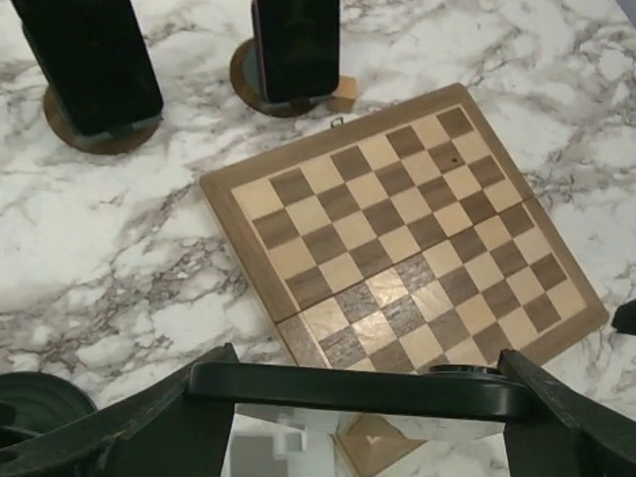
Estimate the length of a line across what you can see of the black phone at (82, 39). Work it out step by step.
Real size ≈ 7.3 cm
Endpoints: (37, 59), (134, 17)
Size in pixels = √((134 - 37)² + (59 - 17)²) = 106 px
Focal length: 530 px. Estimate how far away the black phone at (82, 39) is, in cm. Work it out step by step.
Depth = focal length · real size / size in pixels = 530 · 7.3 / 106 = 36.5 cm
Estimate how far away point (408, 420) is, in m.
0.122
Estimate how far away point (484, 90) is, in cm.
59.1
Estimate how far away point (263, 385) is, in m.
0.112
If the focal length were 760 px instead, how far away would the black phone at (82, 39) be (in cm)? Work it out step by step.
Depth = focal length · real size / size in pixels = 760 · 7.3 / 106 = 52.3 cm
